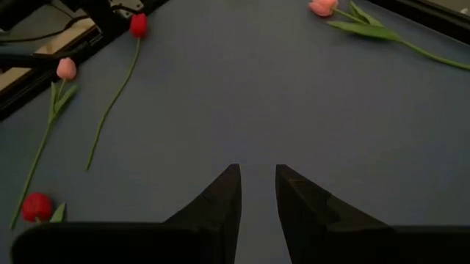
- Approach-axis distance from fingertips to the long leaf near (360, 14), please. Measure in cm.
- 30.4 centimeters from the fingertips.
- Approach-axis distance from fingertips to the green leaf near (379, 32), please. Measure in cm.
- 27.1 centimeters from the fingertips.
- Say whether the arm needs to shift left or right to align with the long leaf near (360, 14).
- The long leaf near (360, 14)? right.
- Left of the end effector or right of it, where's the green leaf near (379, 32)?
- Right for the green leaf near (379, 32).
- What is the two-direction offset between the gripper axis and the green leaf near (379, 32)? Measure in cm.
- Move 19.2 centimeters to the right and 7.2 centimeters up.
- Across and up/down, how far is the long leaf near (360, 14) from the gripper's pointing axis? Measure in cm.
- To line the gripper up with the long leaf near (360, 14) in its own frame, it should move 17.5 centimeters to the right and 9.9 centimeters up.
